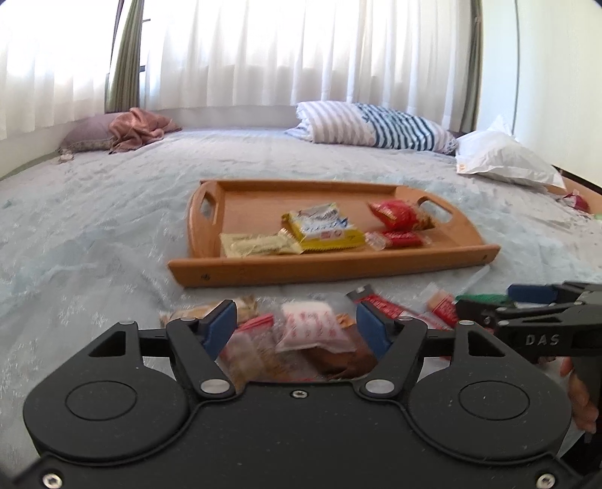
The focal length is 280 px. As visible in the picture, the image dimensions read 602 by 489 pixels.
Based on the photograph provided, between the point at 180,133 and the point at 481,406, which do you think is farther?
the point at 180,133

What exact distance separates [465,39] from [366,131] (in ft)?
4.349

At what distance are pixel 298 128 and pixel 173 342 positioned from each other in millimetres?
1467

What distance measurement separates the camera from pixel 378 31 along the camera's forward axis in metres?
1.392

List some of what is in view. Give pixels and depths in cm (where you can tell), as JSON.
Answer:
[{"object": "clear-wrapped snack", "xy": [312, 331]}, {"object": "wooden tray", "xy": [331, 269], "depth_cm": 24.7}]

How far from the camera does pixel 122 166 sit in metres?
0.615

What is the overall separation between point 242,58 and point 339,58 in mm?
592

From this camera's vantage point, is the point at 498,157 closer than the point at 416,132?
Yes

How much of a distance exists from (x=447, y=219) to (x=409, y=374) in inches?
15.15

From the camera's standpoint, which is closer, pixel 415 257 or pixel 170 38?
pixel 415 257

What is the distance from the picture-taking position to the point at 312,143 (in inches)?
45.51

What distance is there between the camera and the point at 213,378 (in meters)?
0.061

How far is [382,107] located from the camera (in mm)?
1479

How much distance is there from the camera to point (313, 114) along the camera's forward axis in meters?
1.222

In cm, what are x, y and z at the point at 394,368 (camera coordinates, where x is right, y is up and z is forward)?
(2.5, -3.5, 6.6)

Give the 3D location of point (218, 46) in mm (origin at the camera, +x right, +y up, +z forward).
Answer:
(-492, 1145, 1349)

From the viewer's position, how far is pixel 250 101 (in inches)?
60.71

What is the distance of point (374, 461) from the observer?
1.45 inches
